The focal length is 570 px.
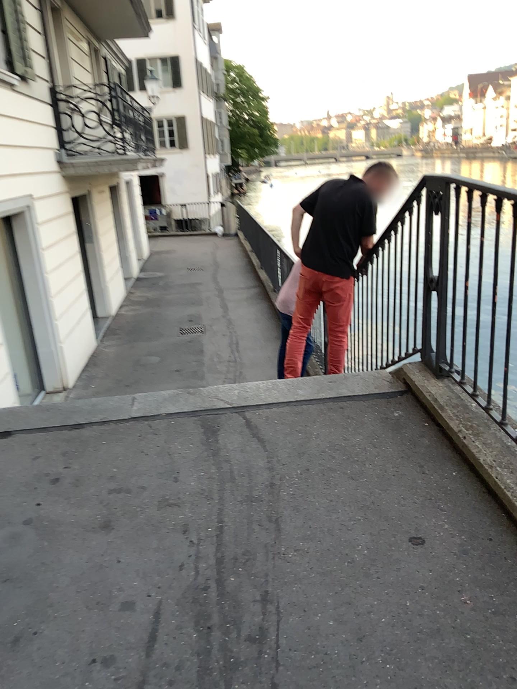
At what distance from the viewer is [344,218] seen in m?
3.85

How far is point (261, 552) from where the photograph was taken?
2.03 metres

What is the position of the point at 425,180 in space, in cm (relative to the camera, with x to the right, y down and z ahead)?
(79, -77, 271)

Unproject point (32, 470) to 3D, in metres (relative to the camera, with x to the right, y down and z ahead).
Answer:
(-1.04, 0.59, 2.62)

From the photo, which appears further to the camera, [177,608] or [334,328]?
[334,328]

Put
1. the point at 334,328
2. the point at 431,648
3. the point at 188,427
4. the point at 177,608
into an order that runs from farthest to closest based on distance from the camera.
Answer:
the point at 334,328 → the point at 188,427 → the point at 177,608 → the point at 431,648

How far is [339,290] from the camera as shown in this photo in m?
4.05

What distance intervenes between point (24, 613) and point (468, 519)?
1582 millimetres

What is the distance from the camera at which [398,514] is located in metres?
2.19

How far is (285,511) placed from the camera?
2232 mm

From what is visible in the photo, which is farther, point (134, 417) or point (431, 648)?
point (134, 417)

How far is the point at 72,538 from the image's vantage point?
7.07ft

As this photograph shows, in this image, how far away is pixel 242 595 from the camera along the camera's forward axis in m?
1.85

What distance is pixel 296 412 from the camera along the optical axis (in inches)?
118

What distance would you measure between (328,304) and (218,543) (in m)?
2.35

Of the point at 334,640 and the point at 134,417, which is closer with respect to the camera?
the point at 334,640

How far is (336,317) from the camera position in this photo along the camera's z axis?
13.5ft

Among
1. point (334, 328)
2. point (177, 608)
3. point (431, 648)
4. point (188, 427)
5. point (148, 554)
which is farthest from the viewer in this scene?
point (334, 328)

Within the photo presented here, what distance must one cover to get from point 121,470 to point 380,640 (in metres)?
1.36

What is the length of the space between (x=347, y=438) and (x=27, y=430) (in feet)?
5.48

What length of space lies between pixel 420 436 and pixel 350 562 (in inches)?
35.7

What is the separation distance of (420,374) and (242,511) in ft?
4.29

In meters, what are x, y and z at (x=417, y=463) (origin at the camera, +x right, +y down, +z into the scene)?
(0.69, 0.53, 2.49)
